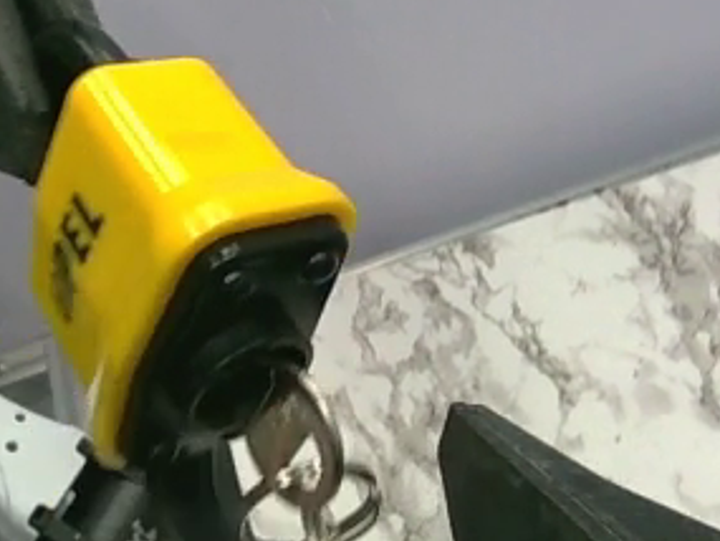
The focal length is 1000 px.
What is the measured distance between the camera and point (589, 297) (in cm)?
74.4

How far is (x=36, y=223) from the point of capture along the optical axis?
13.6 centimetres

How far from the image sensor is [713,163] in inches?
32.53

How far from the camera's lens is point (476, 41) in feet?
2.499

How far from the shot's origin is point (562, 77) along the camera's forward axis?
0.808 meters

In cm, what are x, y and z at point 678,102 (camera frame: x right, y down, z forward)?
(25.6, -13.7, 86.3)

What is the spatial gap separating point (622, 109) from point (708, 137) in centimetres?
10.0

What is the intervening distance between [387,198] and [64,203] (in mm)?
702

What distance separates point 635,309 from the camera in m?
0.729

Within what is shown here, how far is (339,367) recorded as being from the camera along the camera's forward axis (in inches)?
28.86

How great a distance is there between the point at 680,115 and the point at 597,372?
11.30 inches

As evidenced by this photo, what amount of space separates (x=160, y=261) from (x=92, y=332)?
21 mm

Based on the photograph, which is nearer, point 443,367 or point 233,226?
point 233,226

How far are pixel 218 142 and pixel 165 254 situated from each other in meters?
0.017

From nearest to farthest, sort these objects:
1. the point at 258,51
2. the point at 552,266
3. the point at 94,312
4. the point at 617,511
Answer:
the point at 617,511 → the point at 94,312 → the point at 258,51 → the point at 552,266

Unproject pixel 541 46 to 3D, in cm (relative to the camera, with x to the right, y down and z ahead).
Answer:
(13.4, -16.9, 78.5)

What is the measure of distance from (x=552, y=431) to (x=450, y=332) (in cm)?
11.2

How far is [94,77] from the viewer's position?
0.124 meters

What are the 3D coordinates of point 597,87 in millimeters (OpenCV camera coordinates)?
(184, -144, 826)

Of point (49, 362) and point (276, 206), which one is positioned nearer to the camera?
point (276, 206)

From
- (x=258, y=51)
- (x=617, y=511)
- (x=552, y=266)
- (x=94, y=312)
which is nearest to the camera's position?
(x=617, y=511)

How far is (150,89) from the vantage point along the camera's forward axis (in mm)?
124

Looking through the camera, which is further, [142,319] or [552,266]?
[552,266]
